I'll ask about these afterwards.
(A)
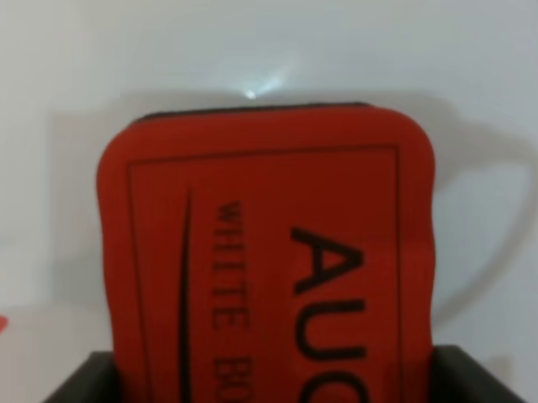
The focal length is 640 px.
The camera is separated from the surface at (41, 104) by 16.2 cm.
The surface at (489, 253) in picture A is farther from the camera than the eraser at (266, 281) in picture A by 7.9 cm.
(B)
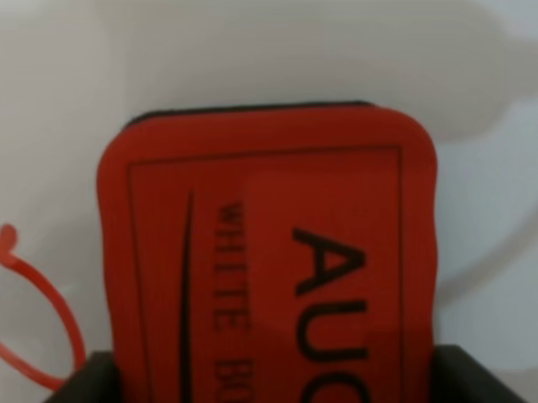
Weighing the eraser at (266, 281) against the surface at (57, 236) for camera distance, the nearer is the eraser at (266, 281).
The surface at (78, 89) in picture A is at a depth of 16.2 cm.
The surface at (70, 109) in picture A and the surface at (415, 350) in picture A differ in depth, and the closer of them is the surface at (415, 350) in picture A.
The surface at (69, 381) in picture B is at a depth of 10.3 cm.
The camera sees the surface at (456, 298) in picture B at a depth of 14.1 cm.
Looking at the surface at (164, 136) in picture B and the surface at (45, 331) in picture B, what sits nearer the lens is the surface at (164, 136) in picture B.
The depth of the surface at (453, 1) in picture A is 17.0 cm.
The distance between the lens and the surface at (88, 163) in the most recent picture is 12.5 cm.
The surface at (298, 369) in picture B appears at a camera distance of 10.8 cm.
